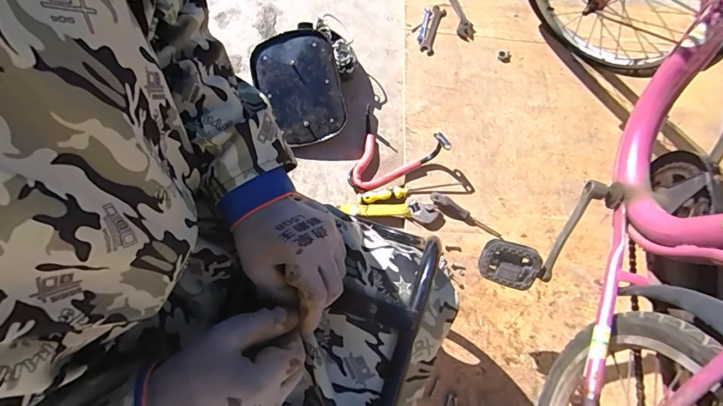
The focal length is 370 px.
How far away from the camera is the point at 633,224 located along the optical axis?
0.56 metres

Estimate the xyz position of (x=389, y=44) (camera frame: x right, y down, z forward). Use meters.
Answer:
(0.079, -0.449, 1.030)

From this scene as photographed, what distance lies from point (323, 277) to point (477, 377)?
0.58m

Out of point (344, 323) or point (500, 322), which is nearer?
point (344, 323)

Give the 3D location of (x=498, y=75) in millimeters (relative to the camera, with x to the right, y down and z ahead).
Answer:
(374, -349, 999)

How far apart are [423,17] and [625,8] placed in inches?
19.00

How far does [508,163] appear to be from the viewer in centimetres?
92.7

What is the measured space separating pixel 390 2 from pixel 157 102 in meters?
0.99

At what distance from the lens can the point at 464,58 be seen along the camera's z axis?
3.311ft

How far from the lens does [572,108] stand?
98.5 centimetres

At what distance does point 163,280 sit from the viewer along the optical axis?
276 mm

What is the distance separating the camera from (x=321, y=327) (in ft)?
1.28

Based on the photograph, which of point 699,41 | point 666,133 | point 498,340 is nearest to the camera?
point 699,41

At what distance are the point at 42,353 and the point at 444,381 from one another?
2.293 feet

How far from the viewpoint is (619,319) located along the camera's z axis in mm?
526

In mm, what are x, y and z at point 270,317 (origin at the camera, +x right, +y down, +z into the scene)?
(-79, 100, 326)

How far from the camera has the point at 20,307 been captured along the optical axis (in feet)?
0.64

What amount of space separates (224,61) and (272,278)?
241mm

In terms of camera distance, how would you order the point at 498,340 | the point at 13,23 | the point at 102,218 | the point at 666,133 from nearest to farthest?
the point at 13,23 → the point at 102,218 → the point at 498,340 → the point at 666,133

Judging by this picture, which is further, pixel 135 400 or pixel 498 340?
pixel 498 340

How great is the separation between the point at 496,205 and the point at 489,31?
528mm

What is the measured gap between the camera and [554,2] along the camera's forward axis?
1.02 metres

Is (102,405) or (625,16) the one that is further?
(625,16)
